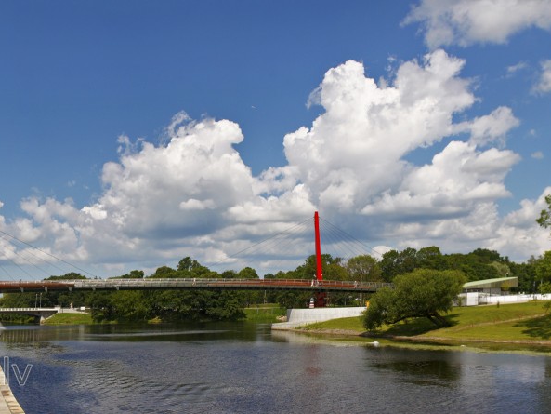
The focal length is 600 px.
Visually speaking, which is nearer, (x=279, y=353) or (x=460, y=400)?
(x=460, y=400)

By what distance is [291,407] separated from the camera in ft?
121

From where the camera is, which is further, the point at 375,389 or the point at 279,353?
the point at 279,353

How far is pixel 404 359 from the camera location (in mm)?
61965

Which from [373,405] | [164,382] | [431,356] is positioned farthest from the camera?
[431,356]

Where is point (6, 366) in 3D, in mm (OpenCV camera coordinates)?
(-26876, 15876, 57028)

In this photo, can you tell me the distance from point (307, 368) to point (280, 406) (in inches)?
715

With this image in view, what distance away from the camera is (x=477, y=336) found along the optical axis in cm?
8186

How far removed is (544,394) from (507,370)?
11.5 meters

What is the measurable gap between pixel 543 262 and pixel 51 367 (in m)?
59.2

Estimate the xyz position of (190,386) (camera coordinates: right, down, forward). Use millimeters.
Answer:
(-6464, 13467, 44372)

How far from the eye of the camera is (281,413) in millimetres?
34832

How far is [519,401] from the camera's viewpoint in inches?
1481

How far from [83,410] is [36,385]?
11659mm

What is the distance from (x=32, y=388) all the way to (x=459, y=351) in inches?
1833

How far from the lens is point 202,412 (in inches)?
1355

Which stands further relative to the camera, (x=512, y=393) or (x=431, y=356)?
(x=431, y=356)

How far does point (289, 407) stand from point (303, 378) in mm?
12604

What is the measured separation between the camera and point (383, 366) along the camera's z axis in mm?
56345

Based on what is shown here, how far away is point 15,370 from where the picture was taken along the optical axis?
175 feet

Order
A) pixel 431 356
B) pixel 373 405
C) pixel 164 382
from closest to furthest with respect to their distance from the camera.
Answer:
pixel 373 405 → pixel 164 382 → pixel 431 356

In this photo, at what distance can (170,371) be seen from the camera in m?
53.7

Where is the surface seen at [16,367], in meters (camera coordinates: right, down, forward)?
(-25.51, 15.75, 56.36)
